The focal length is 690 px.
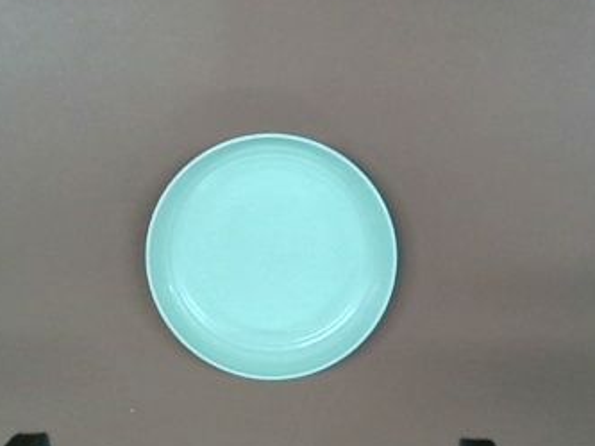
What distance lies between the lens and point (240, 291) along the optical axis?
57.5 centimetres

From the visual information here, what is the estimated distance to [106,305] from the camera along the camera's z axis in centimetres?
58.8

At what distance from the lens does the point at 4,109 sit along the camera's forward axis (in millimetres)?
565

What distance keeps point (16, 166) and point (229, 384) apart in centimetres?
25.5

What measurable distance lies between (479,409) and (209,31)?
387 mm

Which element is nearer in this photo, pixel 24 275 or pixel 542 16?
pixel 542 16

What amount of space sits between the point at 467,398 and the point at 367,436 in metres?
0.091

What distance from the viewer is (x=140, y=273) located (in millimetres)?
583

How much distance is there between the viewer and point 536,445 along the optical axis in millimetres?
592

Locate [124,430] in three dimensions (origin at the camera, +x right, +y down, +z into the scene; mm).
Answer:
(-150, 180, 605)

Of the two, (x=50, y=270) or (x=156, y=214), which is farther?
(x=50, y=270)

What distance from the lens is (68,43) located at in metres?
0.555

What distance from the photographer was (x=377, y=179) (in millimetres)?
563

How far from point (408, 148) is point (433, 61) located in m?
0.072

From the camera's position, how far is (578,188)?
55.8 cm

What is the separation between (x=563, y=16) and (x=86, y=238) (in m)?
0.426

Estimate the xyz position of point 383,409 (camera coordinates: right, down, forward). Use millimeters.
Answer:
(73, 159, 593)

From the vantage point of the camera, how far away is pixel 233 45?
0.550 m

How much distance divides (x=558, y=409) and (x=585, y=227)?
15.7 cm

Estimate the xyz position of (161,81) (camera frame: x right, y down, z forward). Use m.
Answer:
(-0.110, -0.115, 0.557)

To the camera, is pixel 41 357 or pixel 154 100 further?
pixel 41 357
